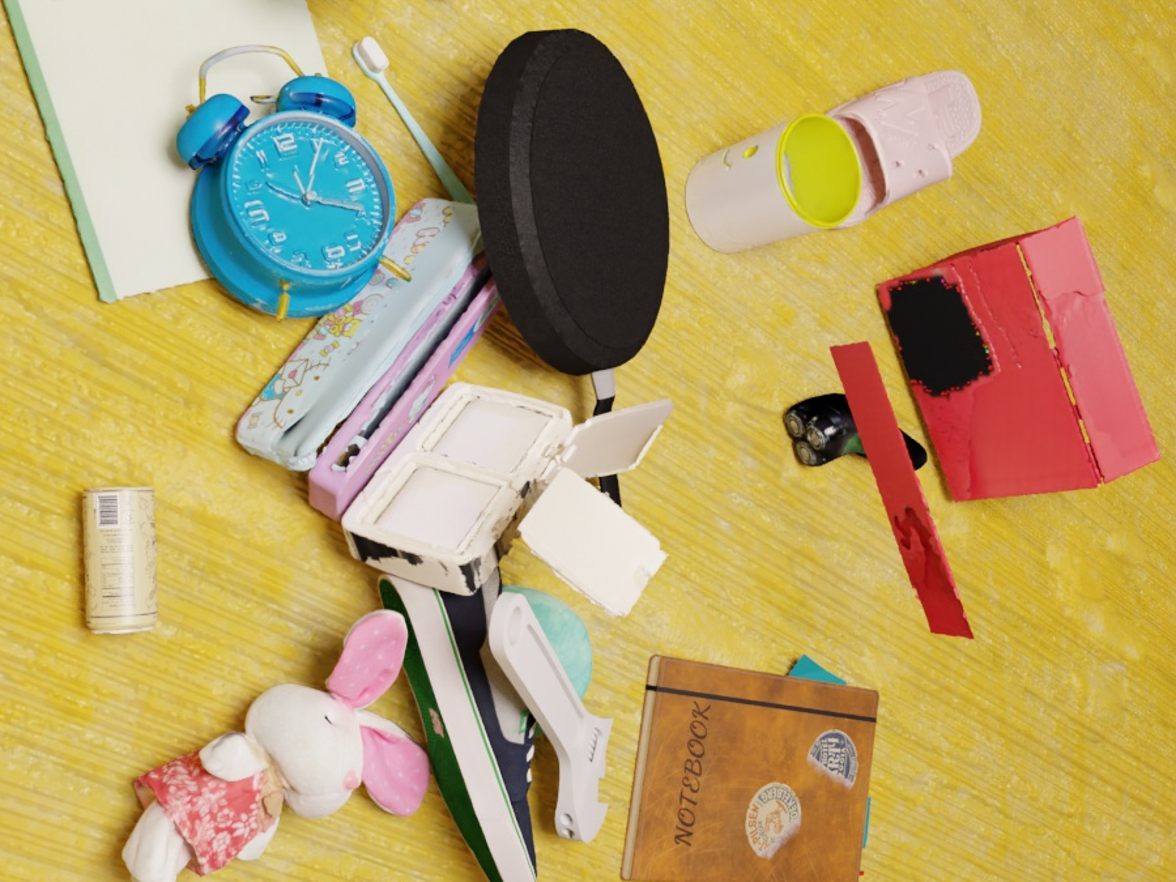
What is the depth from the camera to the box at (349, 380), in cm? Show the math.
Edges: (474, 205), (268, 462)
Real span across the line of sight: about 20.4 cm
Apparent span = sqrt((474 - 268)^2 + (462 - 205)^2) = 329 px
Focal length: about 1200 px
Distance from the camera = focal length * real span / apparent span = 1200 * 20.4 / 329 = 74.4 cm
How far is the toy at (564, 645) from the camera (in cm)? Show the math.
Edges: (508, 584), (532, 737)
Real span across the line of sight: about 10.5 cm
Apparent span = sqrt((532 - 508)^2 + (737 - 584)^2) = 155 px
Distance from the camera = focal length * real span / apparent span = 1200 * 10.5 / 155 = 81.3 cm
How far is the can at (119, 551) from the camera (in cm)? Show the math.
Edges: (117, 486), (121, 634)
Real span across the line of sight: about 8.2 cm
Apparent span = sqrt((121 - 117)^2 + (634 - 486)^2) = 148 px
Distance from the camera = focal length * real span / apparent span = 1200 * 8.2 / 148 = 66.5 cm
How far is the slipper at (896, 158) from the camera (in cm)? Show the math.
Edges: (963, 74), (842, 225)
Real span across the line of sight: about 16.4 cm
Apparent span = sqrt((963 - 842)^2 + (225 - 74)^2) = 193 px
Distance from the camera = focal length * real span / apparent span = 1200 * 16.4 / 193 = 102.0 cm
